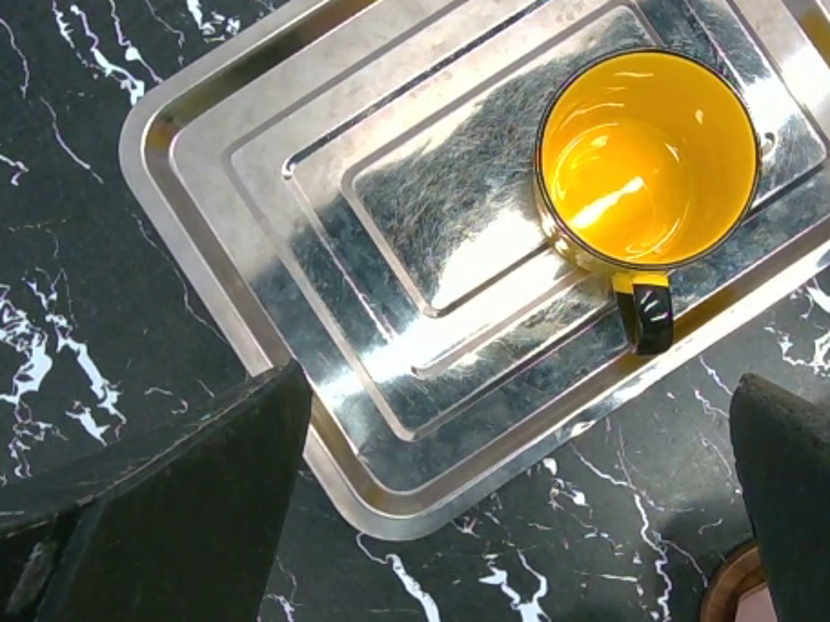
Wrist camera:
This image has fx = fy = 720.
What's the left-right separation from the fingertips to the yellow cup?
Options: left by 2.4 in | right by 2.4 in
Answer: right by 2.4 in
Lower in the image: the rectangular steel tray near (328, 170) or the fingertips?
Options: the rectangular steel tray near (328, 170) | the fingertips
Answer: the fingertips
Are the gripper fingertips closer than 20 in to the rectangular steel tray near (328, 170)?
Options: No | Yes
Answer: Yes
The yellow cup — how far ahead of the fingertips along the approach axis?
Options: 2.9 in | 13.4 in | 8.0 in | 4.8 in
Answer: 8.0 in
